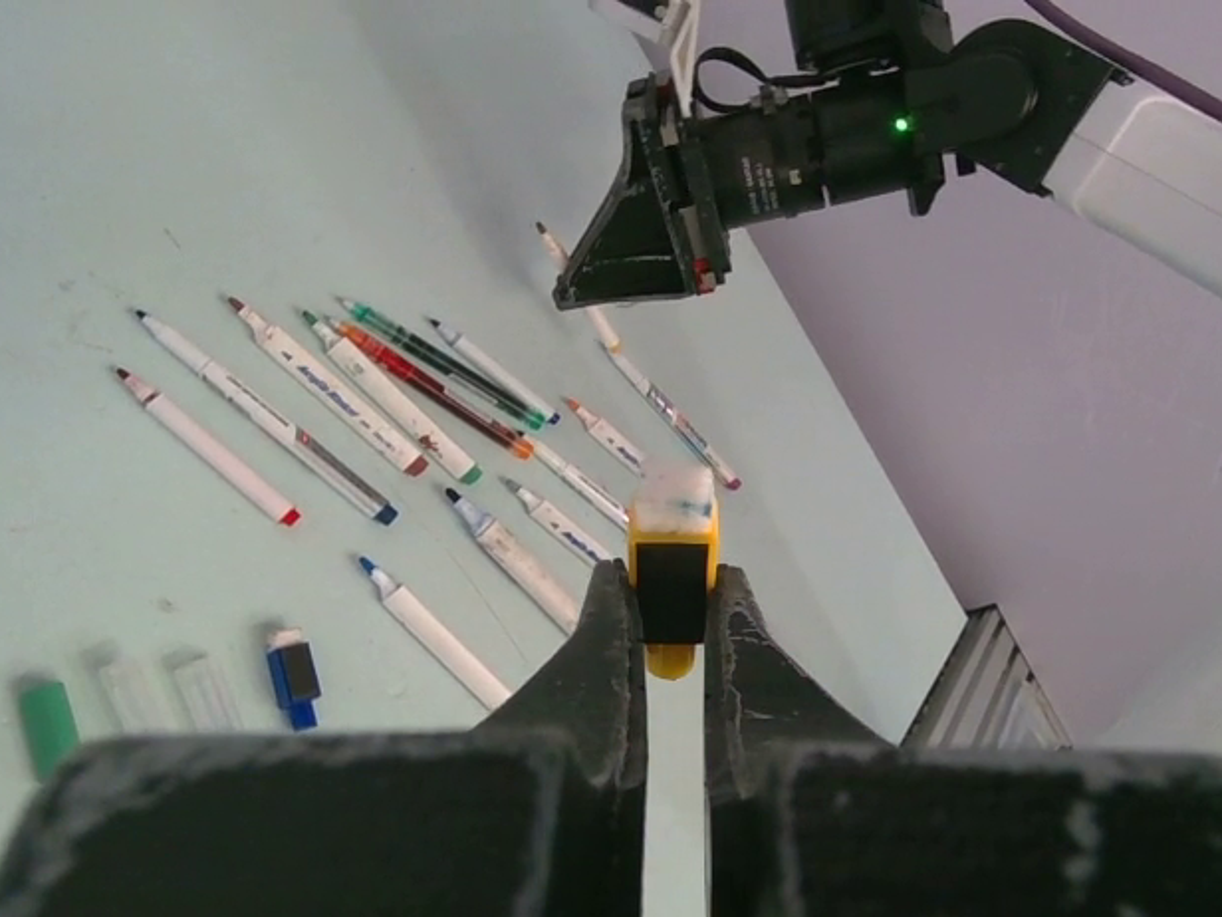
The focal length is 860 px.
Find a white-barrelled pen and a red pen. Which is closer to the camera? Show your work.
White-barrelled pen: pixel (405, 606), depth: about 37.6 cm
Red pen: pixel (375, 348), depth: about 41.8 cm
Comparison: 37.6 < 41.8
Closer: white-barrelled pen
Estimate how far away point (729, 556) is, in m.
0.562
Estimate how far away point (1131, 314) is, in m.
0.667
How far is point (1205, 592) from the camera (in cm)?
71.5
